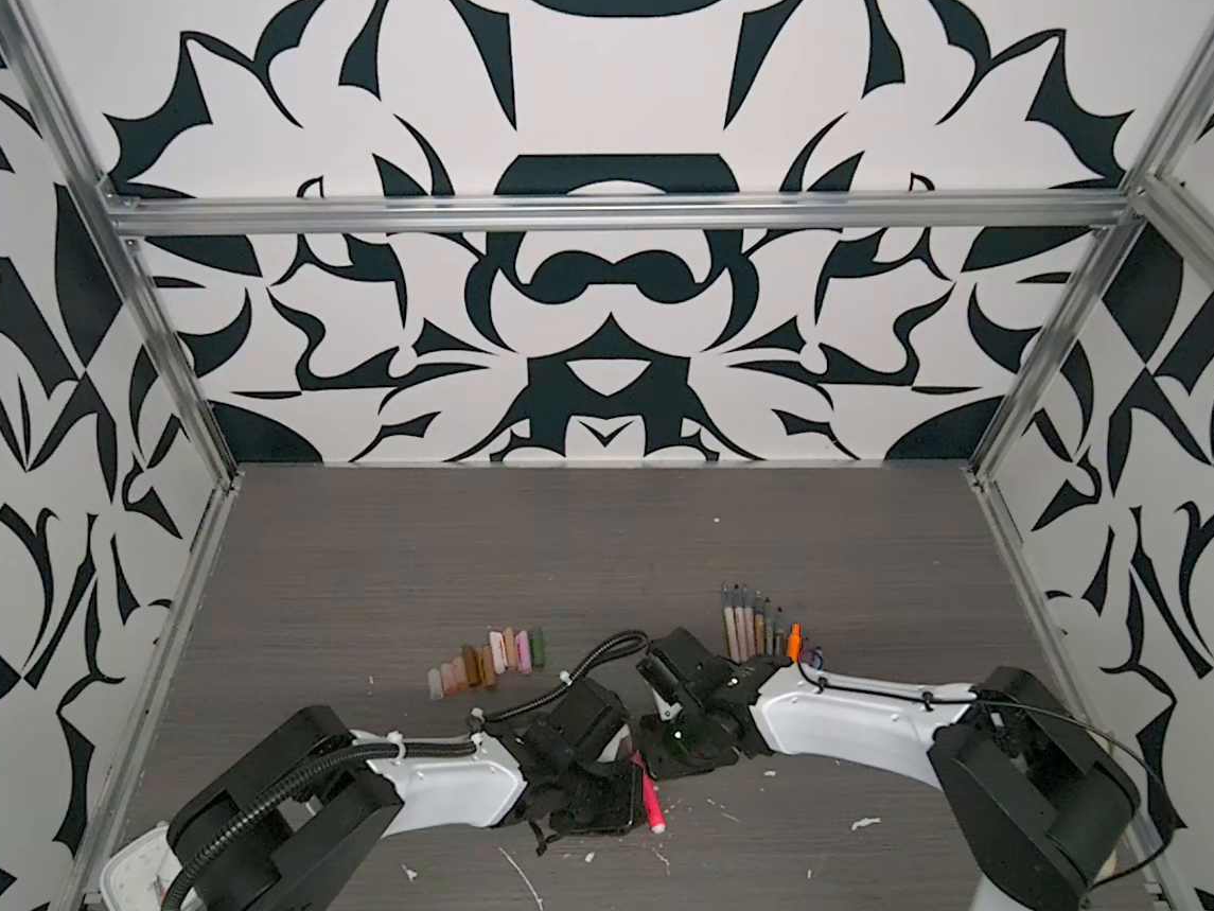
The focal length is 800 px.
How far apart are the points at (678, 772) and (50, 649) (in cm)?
69.0
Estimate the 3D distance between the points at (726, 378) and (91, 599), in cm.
87.5
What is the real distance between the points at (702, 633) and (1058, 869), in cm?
59.0
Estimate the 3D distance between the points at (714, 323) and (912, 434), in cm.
38.5
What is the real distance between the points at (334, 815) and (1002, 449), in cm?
113.1
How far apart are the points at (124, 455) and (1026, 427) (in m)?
1.247
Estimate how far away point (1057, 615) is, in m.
1.116
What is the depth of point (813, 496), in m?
1.237
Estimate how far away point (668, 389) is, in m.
1.171
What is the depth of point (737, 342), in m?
1.119
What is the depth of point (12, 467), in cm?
82.7
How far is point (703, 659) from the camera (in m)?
0.754
